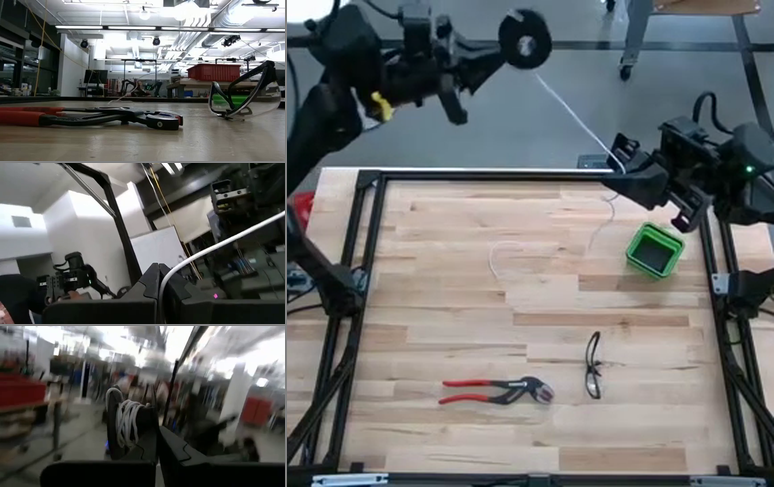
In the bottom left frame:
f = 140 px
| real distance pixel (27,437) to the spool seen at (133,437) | 2.4 m. |
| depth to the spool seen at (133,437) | 0.1 m. |
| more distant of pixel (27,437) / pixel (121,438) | Pixel (27,437). |
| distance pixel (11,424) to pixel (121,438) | 2.6 m. |
